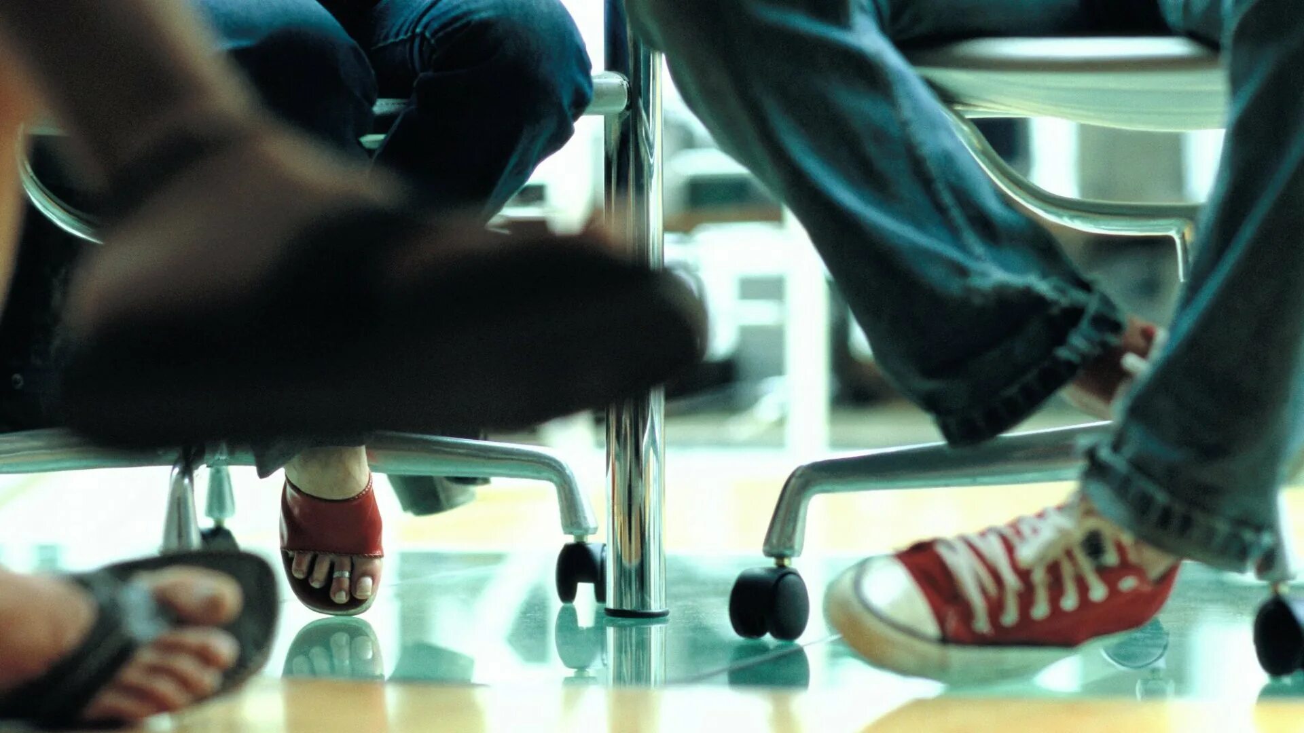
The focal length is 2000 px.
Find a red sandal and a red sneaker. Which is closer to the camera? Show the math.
Red sandal: at (329, 539), depth ~ 179.4 cm
Red sneaker: at (996, 596), depth ~ 125.8 cm
Compare the depths: 125.8 < 179.4
Closer to the camera: red sneaker
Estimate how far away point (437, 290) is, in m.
0.98
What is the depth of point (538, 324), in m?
0.99
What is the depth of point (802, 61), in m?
1.42
